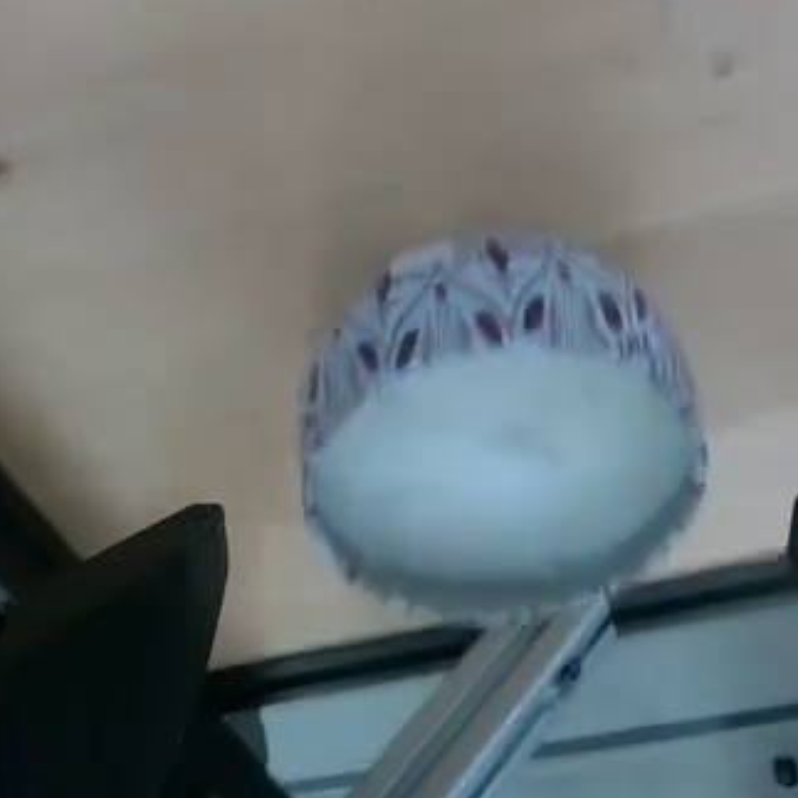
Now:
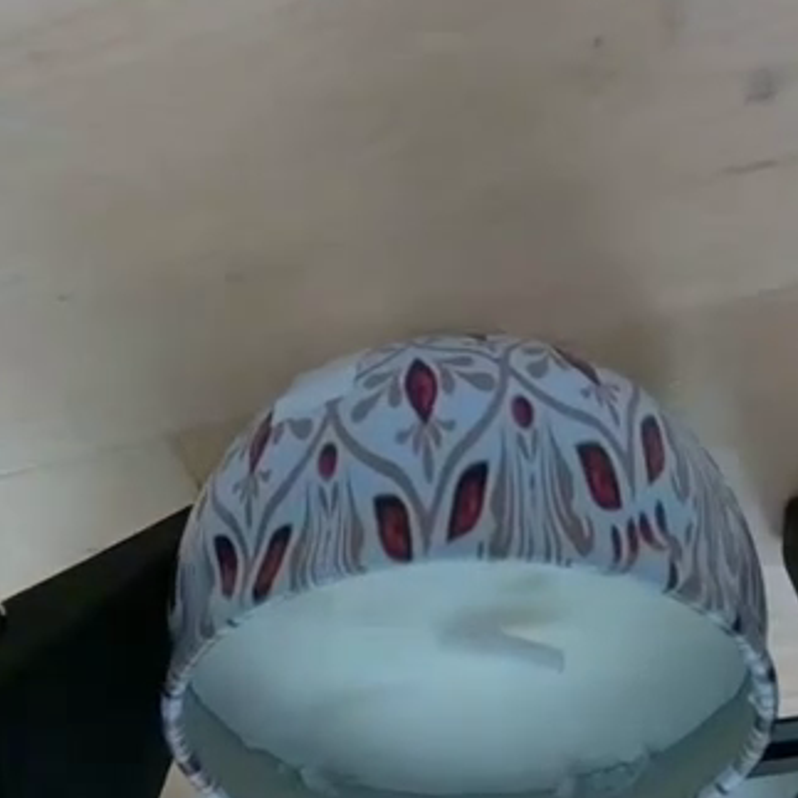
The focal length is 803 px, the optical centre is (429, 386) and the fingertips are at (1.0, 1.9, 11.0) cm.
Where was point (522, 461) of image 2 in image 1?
[565, 297]
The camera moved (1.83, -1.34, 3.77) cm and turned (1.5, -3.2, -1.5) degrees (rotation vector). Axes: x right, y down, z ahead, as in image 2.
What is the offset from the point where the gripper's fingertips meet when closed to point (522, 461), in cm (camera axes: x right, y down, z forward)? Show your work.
Same point in image 1: (565, 297)
Lens distortion: small
Without the rotation = (565, 297) rotated by (-1.5, 3.2, 1.5) degrees = (613, 322)
Parallax in y = 322 - 461 = -139 px
Pixels from centre = 322 - 386 = -64 px
Depth = (focal length * move down - pixels from centre * move ahead) / parallax = (803 * (-1.34) - (-64) * 3.77) / (-139) = (-1076.02 - (-241.28)) / (-139) = -834.74 / (-139) = 6.0 cm
Right of the camera = (x - centre x) * depth / focal length = (522 - 429) * 6.0 / 803 = 0.7 cm
Down from the camera = (y - centre y) * depth / focal length = (461 - 386) * 6.0 / 803 = 0.6 cm
Offset = (right, down, depth) - fingertips = (0.7, 0.6, 6.0) - (1.0, 1.9, 11.0) = (-0.3, -1.3, -5.0) cm
Between the fingers? no
